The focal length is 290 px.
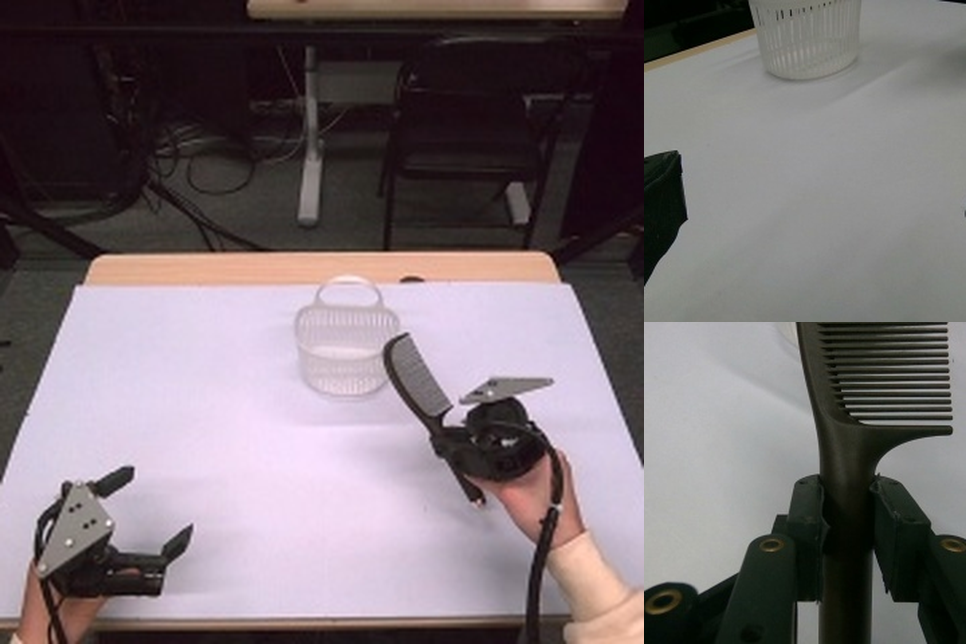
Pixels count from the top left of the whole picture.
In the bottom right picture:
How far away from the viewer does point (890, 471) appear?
180 millimetres

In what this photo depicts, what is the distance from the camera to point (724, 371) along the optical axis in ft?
0.773

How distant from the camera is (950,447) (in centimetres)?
18.1

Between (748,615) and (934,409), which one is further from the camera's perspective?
(934,409)

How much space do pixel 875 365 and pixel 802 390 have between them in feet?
0.440

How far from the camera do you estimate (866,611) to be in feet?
0.290

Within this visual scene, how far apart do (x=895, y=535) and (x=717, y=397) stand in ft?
0.637

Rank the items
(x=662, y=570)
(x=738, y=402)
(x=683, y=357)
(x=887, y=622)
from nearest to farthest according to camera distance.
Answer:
(x=887, y=622) → (x=662, y=570) → (x=738, y=402) → (x=683, y=357)

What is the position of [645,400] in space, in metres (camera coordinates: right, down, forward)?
(-0.123, -0.064, 0.233)

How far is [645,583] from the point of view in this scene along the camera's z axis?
172 mm

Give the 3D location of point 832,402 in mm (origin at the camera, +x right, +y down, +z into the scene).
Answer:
(9, -26, 92)

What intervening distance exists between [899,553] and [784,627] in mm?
36

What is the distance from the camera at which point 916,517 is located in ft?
0.234

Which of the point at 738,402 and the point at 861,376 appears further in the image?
the point at 738,402

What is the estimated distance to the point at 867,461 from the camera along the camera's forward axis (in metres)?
0.087

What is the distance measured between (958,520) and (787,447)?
0.378ft

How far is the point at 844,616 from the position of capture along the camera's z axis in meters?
0.087
